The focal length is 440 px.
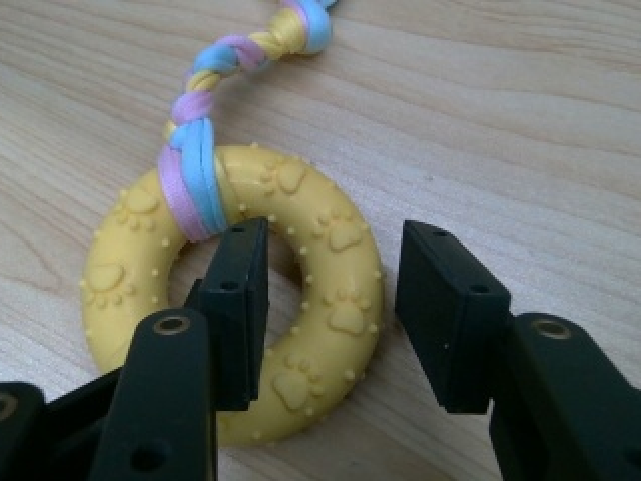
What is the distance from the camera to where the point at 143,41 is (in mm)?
134

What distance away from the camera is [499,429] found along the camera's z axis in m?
0.068

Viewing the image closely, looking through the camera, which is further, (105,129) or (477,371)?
(105,129)

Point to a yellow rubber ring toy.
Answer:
[329, 301]

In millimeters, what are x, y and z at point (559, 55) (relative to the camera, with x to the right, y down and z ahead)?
(75, -58, 140)

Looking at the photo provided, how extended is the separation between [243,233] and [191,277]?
0.037m

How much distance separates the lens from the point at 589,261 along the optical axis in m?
0.120

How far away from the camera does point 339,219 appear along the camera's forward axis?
97 millimetres

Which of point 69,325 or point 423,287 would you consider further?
point 69,325

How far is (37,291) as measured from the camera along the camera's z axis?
0.359 ft

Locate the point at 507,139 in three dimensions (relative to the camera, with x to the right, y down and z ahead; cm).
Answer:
(5.5, -3.0, 13.0)

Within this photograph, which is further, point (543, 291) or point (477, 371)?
point (543, 291)

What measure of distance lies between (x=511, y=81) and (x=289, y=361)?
4.28 inches

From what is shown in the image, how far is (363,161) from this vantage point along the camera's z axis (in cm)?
12.5

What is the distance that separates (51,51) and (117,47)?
21mm

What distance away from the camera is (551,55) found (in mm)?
140

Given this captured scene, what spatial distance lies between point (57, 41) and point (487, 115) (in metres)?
0.135

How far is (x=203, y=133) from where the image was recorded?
0.099m
